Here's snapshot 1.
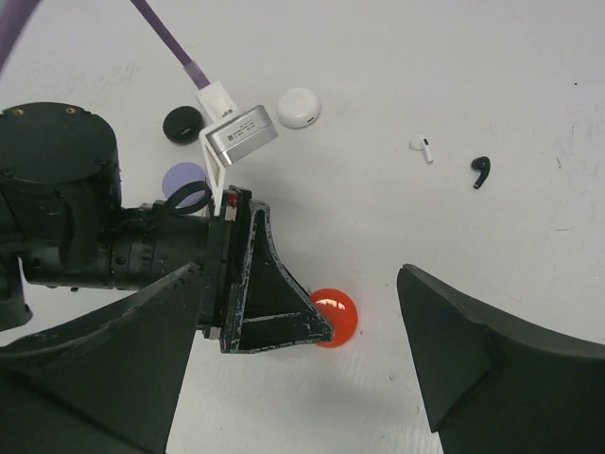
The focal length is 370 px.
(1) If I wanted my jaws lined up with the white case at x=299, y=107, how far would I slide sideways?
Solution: 0.2 inches to the left
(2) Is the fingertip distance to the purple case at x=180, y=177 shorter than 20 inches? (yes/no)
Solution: yes
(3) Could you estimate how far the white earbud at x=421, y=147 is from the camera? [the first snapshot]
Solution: 14.6 inches
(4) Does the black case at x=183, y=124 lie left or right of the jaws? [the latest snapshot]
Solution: left
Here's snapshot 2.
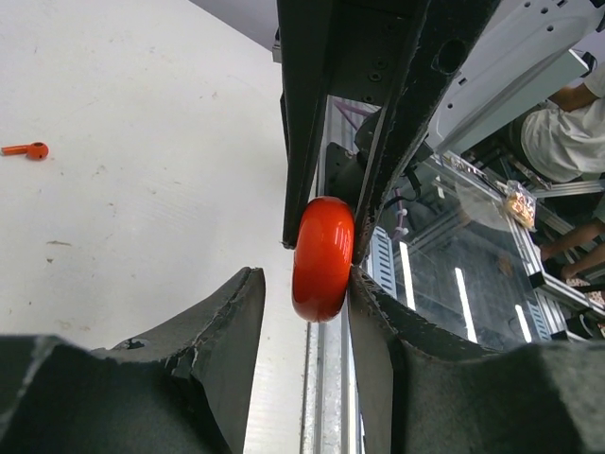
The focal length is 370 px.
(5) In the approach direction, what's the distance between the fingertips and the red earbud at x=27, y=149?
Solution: 6.6 inches
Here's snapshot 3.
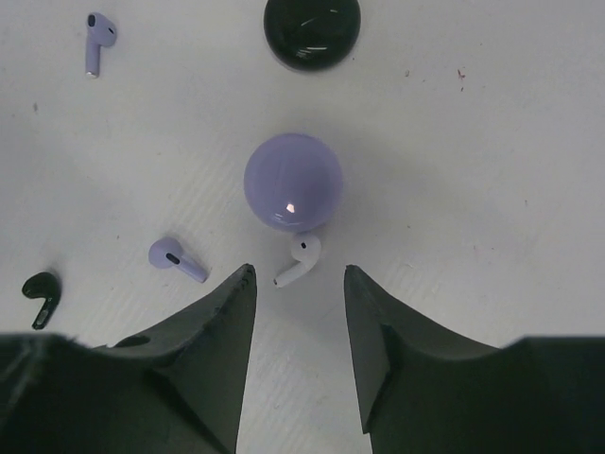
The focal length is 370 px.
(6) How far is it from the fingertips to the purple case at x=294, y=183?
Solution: 1.9 inches
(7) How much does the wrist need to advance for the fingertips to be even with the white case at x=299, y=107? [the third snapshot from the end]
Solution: 11.1 inches
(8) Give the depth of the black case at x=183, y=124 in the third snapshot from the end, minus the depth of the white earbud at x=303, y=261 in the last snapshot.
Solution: 9.2 inches
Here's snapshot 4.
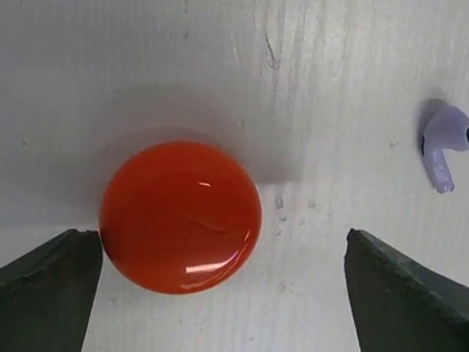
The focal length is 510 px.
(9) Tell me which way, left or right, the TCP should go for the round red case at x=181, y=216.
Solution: left
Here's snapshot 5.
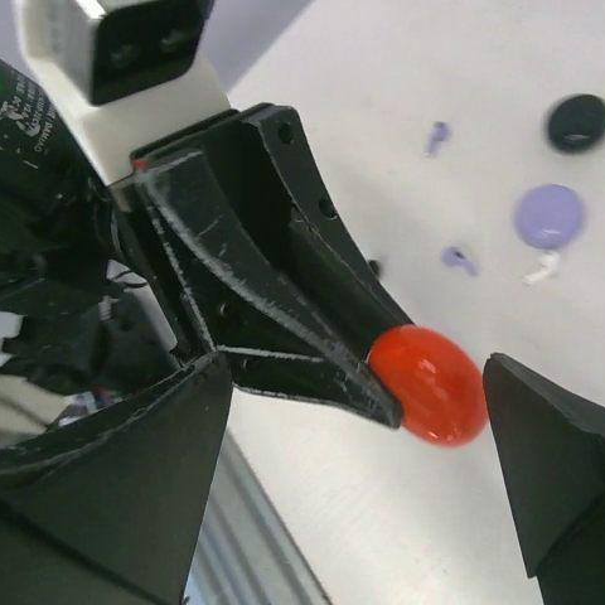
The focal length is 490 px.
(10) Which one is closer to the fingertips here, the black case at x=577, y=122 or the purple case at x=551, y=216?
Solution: the purple case
